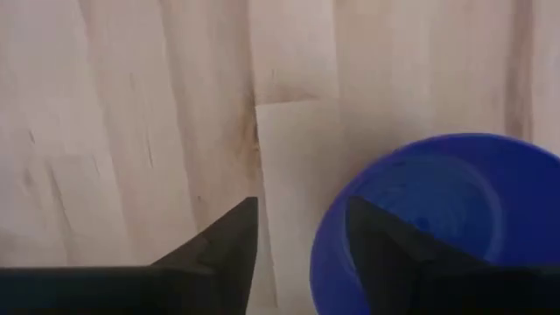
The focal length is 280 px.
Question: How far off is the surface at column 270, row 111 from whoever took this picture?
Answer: The camera is 15.8 centimeters from the surface at column 270, row 111.

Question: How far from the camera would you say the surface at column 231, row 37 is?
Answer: It's 15.3 centimeters away.

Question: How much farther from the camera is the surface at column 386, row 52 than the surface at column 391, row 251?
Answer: That's about 7.3 centimeters.

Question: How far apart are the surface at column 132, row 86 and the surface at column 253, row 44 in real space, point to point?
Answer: Around 7.4 centimeters, point to point.

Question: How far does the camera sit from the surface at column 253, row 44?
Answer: About 15.2 centimeters from the camera.

